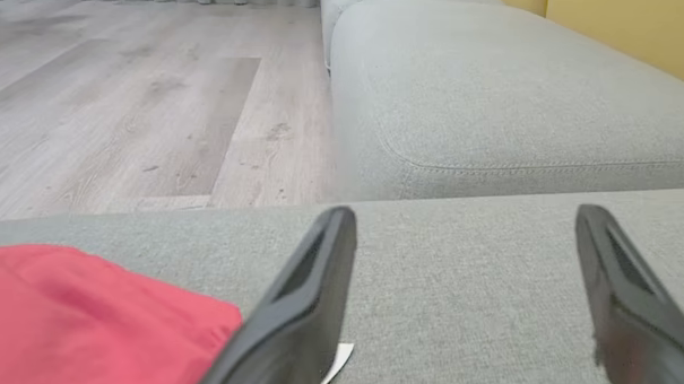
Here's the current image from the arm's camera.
- Find a pale wooden floor and give the pixel.
- (25, 90)
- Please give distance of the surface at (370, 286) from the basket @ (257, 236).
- No basket in view, so I can't say.
